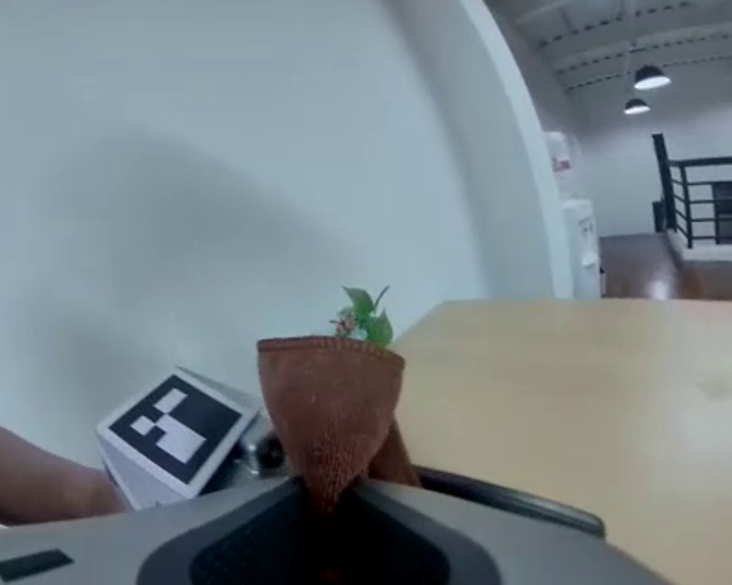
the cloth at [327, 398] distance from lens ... 0.09 m
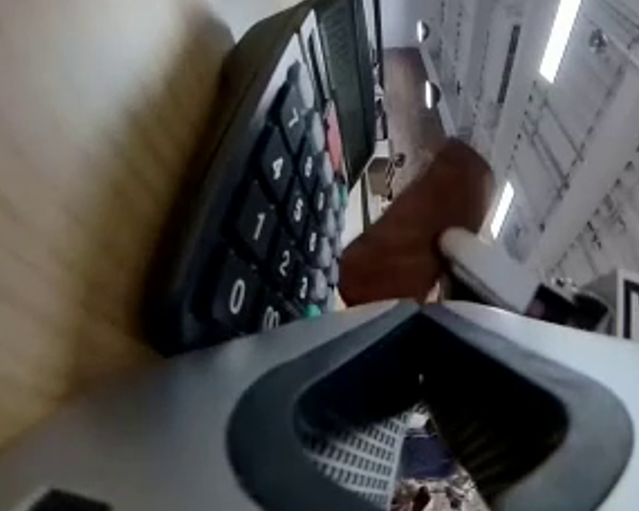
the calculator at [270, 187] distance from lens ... 0.11 m
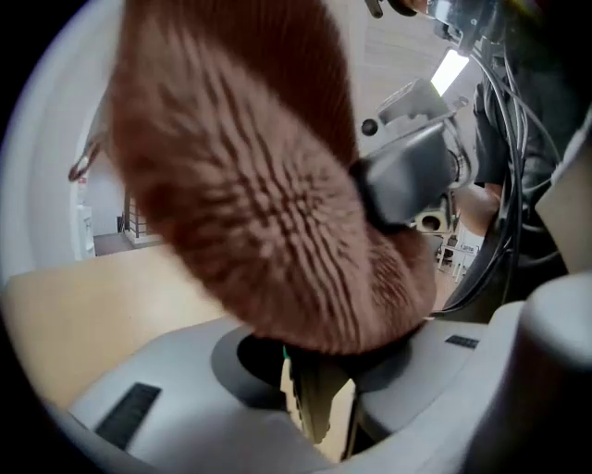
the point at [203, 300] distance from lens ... 0.27 m
